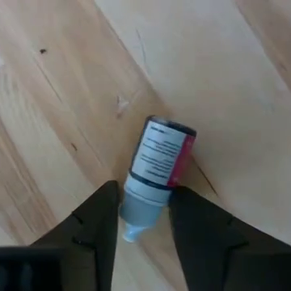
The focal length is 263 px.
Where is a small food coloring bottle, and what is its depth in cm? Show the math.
Pixel: (159, 165)
Edge pixels: (127, 173), (172, 189)
Size in pixels = √((172 − 127)² + (189 − 173)²) = 48 px
True size ≈ 1.7 cm
Distance from the camera = focal length × true size / size in pixels = 263 × 1.7 / 48 = 9.3 cm
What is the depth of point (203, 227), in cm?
7.2
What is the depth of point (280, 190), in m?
0.109
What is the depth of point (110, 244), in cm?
8.1
